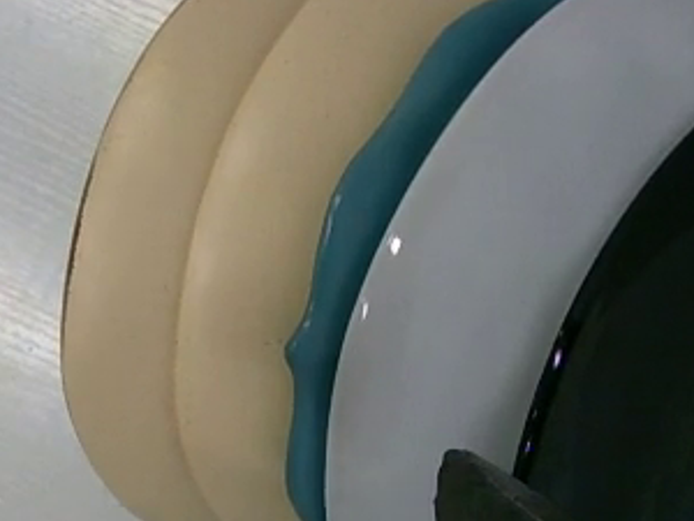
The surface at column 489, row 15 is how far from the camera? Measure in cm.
Looks like 21.4 cm.

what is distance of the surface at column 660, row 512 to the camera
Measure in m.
Somewhere near 0.209 m.

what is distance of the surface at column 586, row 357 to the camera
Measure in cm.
Somewhere near 20.7 cm.

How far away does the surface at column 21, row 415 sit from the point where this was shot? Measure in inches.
It's about 14.4 in away.

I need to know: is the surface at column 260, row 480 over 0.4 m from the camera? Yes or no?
No

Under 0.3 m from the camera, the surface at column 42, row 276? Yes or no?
No

